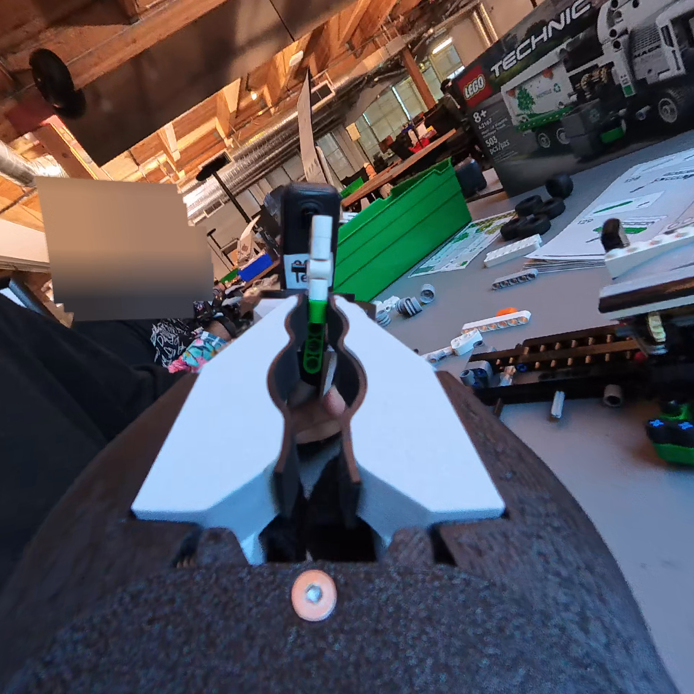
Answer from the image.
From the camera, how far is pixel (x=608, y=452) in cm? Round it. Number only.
18

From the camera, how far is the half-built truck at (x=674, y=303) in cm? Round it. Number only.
14

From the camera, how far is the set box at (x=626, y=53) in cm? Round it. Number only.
39

